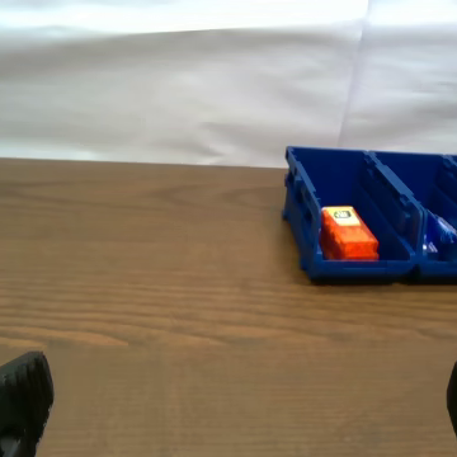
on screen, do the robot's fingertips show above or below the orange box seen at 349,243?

Below

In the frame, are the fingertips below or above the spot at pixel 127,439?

Above

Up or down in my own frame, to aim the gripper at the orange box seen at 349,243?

Down

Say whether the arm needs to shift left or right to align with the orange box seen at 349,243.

Right

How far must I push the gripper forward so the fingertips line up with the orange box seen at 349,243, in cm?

28 cm

